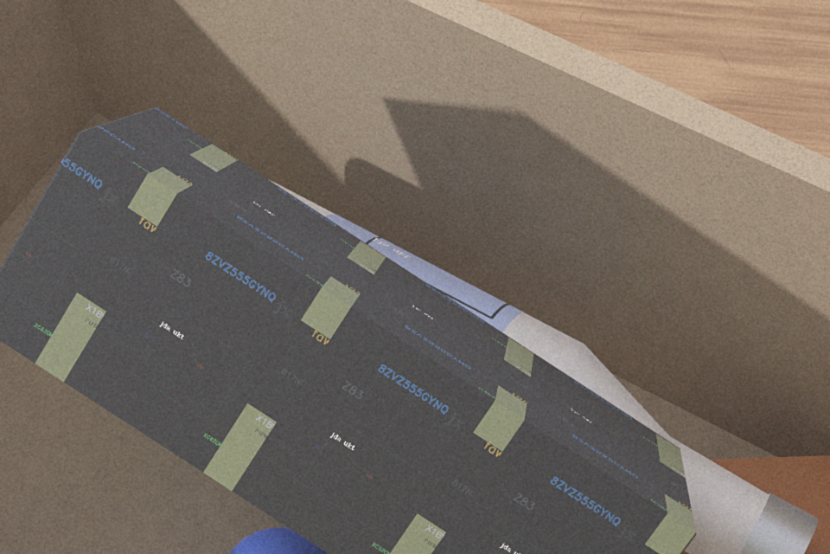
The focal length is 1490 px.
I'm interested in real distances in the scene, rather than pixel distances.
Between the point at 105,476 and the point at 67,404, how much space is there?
34 millimetres

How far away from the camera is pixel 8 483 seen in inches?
22.10

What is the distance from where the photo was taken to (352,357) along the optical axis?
1.315 feet

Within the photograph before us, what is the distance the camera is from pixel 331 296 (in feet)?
1.305

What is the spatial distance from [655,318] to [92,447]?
218 millimetres

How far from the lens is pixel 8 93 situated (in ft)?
1.896

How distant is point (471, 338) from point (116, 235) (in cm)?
10.9

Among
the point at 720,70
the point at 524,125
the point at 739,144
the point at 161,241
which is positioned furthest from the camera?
the point at 720,70

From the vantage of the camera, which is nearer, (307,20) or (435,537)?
(435,537)

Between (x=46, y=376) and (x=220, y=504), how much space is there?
89 mm

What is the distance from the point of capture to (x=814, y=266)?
0.461 m

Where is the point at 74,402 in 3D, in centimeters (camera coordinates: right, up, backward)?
(-13.2, -4.8, -57.8)

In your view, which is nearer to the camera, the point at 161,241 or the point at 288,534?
the point at 161,241

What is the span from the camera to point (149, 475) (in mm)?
563

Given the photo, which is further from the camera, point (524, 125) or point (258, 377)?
point (524, 125)

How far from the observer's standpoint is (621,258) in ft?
1.692

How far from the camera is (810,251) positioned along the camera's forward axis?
45.6cm

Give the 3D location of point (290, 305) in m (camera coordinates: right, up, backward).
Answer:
(-0.033, -0.008, -0.400)

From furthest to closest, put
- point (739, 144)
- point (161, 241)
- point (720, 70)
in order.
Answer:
point (720, 70) → point (739, 144) → point (161, 241)

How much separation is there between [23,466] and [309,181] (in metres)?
0.155

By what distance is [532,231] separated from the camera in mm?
533

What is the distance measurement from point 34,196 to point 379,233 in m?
0.149

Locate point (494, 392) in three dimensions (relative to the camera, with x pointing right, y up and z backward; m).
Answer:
(0.021, -0.031, -0.405)
